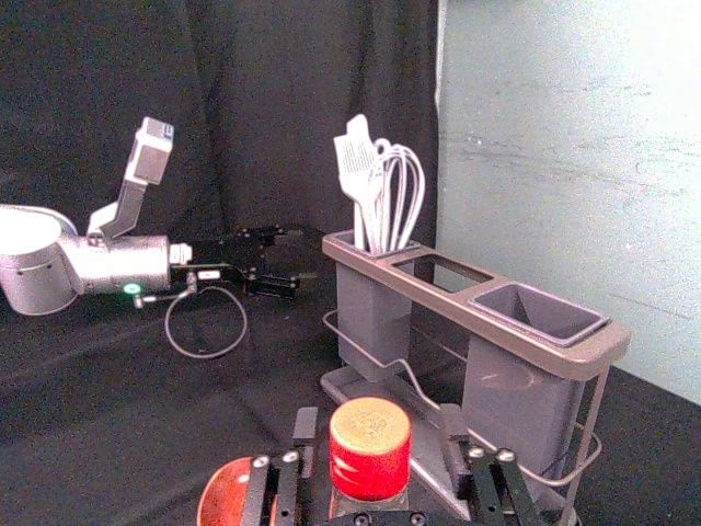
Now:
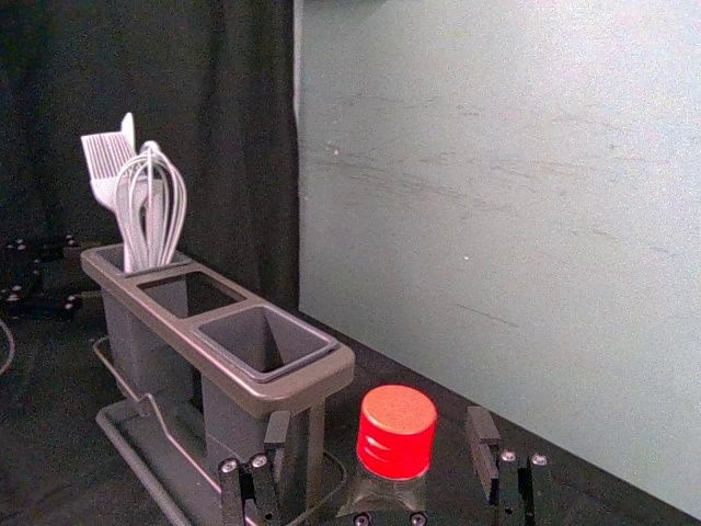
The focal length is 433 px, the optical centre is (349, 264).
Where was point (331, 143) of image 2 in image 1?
[474, 133]
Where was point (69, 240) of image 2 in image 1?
[278, 229]
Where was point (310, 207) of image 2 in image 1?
[448, 197]
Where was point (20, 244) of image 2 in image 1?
[245, 233]
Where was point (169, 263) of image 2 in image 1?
[405, 246]
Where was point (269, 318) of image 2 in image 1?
[523, 294]
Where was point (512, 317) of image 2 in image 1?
[684, 309]
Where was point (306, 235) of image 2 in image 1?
[442, 224]
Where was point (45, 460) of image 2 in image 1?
[288, 412]
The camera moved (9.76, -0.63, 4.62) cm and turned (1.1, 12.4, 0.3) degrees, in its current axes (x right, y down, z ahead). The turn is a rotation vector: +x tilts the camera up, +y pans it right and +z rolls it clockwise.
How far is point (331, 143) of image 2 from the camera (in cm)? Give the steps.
Match in image 1: (474, 133)
Lens distortion: small
Corrected for the turn = (474, 133) rotated by (-1.1, -12.4, -0.3) degrees = (376, 146)
Parallax in x = 376 - 331 = 45 px
Pixels from centre = 376 - 349 = 27 px
Depth = (focal length * move right - pixels from centre * move ahead) / parallax = (433 * 9.76 - 27 * 4.62) / 45 = (4226.08 - 124.74) / 45 = 4101.34 / 45 = 91.1 cm
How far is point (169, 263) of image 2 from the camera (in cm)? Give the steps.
Match in image 1: (405, 246)
Lens distortion: small
Corrected for the turn = (405, 246) rotated by (-1.1, -12.4, -0.3) degrees = (311, 254)
Parallax in x = 311 - 169 = 142 px
Pixels from centre = 311 - 349 = -38 px
Depth = (focal length * move right - pixels from centre * move ahead) / parallax = (433 * 9.76 - (-38) * 4.62) / 142 = (4226.08 - (-175.56)) / 142 = 4401.64 / 142 = 31.0 cm
